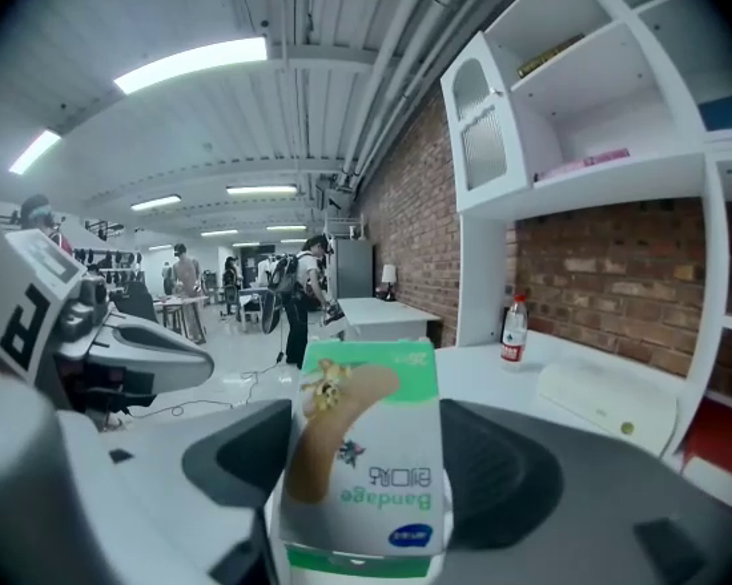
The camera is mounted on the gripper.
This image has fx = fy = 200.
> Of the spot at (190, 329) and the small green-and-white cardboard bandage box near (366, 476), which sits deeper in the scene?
the spot at (190, 329)
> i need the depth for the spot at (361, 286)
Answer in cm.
about 279.3 cm
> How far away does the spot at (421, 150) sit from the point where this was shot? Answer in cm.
about 146.2 cm
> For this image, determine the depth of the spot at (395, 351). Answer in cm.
about 9.5 cm
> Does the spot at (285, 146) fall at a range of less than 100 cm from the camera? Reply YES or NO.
NO
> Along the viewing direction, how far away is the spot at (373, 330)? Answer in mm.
about 1243 mm
